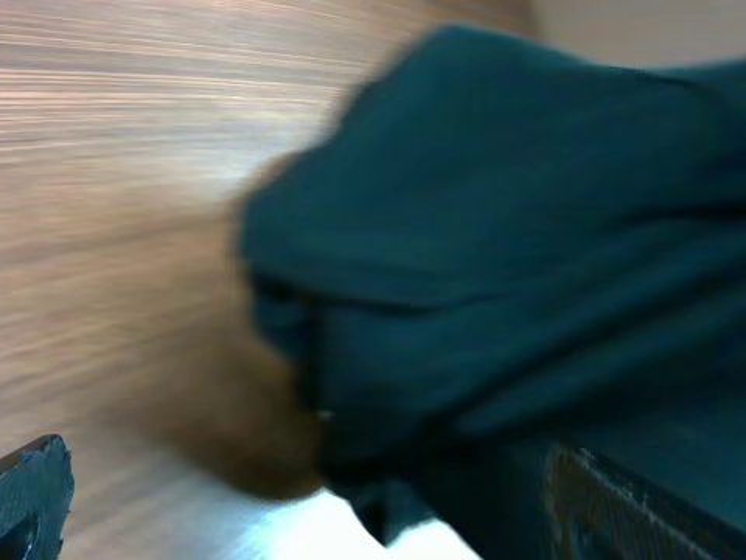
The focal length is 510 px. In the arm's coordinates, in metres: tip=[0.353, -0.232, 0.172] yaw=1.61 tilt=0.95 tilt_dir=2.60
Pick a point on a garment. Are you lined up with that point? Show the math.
Garment: pixel (522, 249)
Where the gripper would land if it went straight down: (64, 440)
Offset right in the image ~ 0.111 m
Offset up in the image ~ 0.072 m
Image right, in the arm's axes = (cos(yaw), sin(yaw)) = (cos(1.61), sin(1.61)) = (-0.039, 0.999)
Image up, in the arm's axes = (-sin(yaw), cos(yaw)) = (-0.999, -0.039)
Move = offset right * image right + offset up * image up = 0.111 * (-0.039, 0.999) + 0.072 * (-0.999, -0.039) = (-0.076, 0.108) m
Target = tip + move = (0.353, -0.232) + (-0.076, 0.108) = (0.277, -0.124) m
Length of the move = sqrt((-0.076)**2 + 0.108**2) = 0.132 m
Lined up (within 0.02 m)? 0.132 >= 0.02, so no
